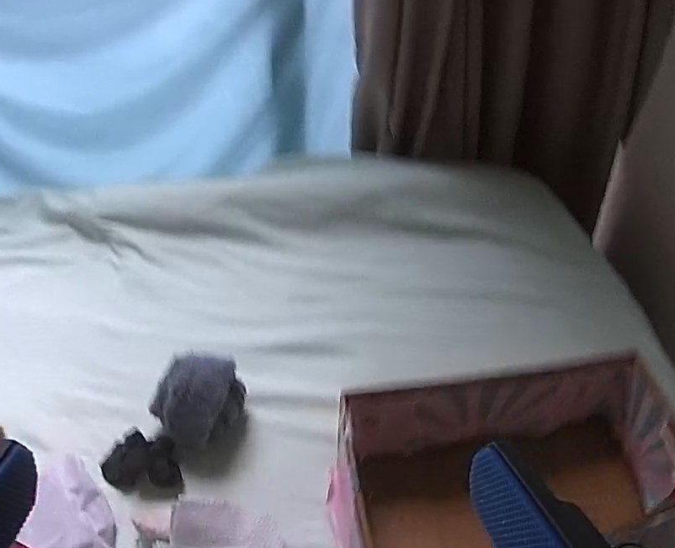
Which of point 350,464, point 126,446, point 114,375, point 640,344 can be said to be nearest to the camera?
point 350,464

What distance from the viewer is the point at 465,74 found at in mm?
853

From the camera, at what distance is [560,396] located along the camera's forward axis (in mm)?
467

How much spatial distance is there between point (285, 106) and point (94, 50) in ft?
1.387

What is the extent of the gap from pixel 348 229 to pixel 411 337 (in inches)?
8.41

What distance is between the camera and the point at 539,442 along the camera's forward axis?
19.26 inches

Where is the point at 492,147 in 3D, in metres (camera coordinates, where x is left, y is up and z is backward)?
(-0.311, 0.247, -0.969)

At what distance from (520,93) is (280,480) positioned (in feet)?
2.633

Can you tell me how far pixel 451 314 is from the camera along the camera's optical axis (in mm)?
643

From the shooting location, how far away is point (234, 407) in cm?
48.8

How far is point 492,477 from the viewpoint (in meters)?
0.113

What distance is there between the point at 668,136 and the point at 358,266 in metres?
0.618

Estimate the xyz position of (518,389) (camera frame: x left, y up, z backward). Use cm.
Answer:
(-17.1, -10.3, -45.2)

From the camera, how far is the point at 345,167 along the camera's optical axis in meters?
0.828

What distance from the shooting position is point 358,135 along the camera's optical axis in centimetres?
93.0

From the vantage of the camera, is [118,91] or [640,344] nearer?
[640,344]

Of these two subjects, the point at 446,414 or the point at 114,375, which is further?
the point at 114,375

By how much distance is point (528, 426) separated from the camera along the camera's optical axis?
1.593 ft

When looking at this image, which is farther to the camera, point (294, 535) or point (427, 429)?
point (427, 429)

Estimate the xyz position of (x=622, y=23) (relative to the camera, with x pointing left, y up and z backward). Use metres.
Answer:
(-0.537, 0.451, -0.758)

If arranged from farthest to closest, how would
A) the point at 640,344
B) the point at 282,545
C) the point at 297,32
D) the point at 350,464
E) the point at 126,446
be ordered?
the point at 297,32, the point at 640,344, the point at 126,446, the point at 282,545, the point at 350,464

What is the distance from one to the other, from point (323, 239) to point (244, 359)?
23.9cm

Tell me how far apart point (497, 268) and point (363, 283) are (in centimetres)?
19.9
